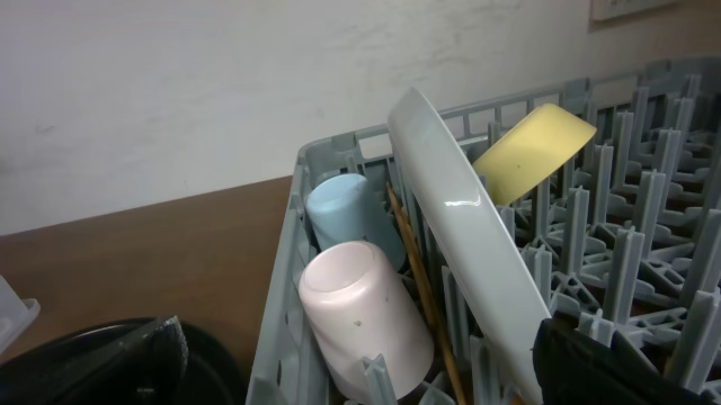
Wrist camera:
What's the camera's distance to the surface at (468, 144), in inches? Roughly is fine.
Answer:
17 inches.
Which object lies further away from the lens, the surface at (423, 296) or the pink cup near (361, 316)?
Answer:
The surface at (423, 296).
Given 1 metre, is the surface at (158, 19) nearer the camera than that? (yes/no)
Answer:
Yes.
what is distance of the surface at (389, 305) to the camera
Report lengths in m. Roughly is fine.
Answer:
0.21 metres.
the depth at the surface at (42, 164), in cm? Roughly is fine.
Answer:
63 centimetres.
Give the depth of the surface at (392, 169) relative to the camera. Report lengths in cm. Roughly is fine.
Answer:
47 centimetres.
